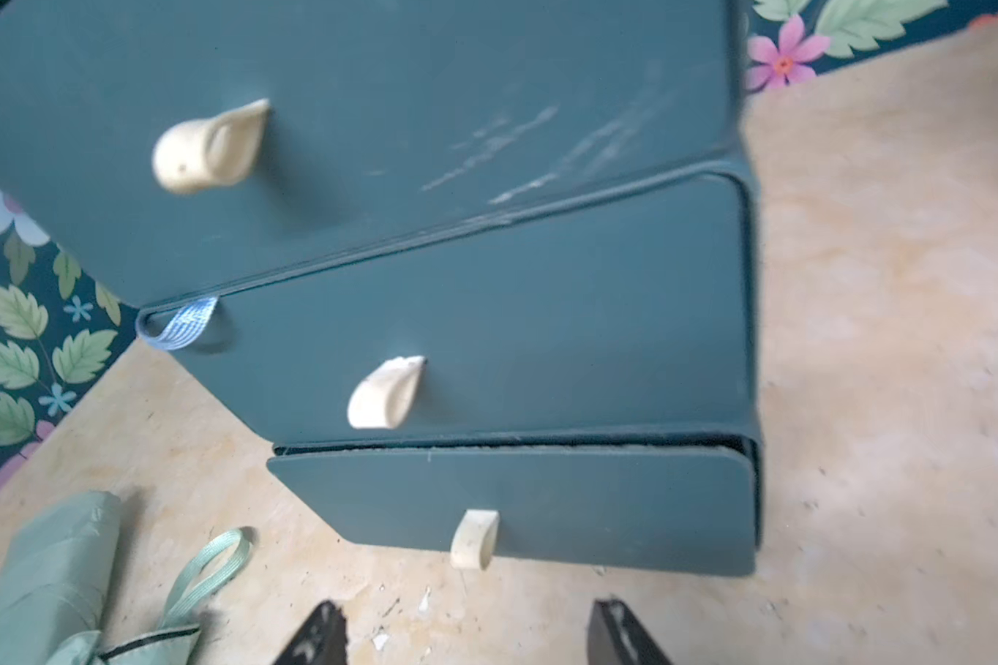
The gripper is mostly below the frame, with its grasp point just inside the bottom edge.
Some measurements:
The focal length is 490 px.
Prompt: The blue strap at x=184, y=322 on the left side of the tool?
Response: yep

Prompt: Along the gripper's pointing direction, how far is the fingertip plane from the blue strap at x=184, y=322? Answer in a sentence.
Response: Moving straight along its axis, the tool tip reaches the level of the blue strap at x=184, y=322 after 7.4 cm.

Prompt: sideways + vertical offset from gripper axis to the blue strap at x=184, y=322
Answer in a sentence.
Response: The alignment correction needed for the blue strap at x=184, y=322 in the gripper's own frame is 8.2 cm to the left and 2.8 cm up.

